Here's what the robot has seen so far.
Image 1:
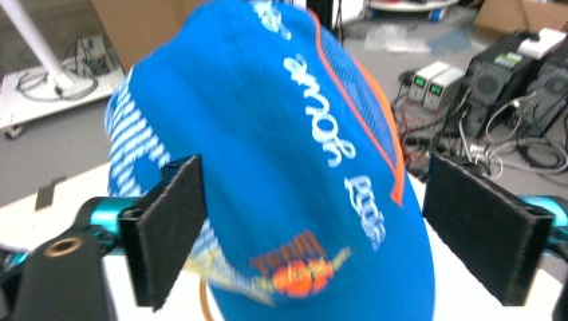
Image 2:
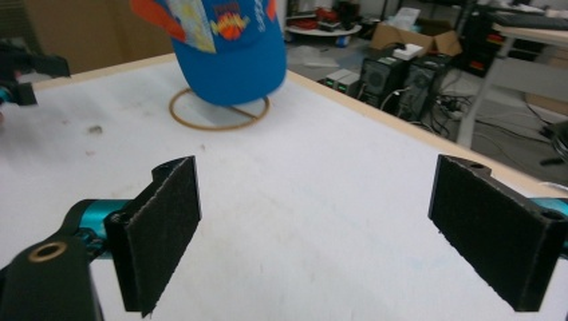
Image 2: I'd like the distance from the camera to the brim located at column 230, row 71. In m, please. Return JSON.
{"answer_m": 0.39}
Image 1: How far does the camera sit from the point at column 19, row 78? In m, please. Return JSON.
{"answer_m": 1.79}
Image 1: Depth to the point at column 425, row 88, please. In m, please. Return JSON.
{"answer_m": 1.47}
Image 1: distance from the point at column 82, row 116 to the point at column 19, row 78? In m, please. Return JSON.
{"answer_m": 0.60}
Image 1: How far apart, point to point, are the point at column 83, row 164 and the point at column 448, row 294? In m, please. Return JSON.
{"answer_m": 1.55}
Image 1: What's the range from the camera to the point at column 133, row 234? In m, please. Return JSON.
{"answer_m": 0.06}
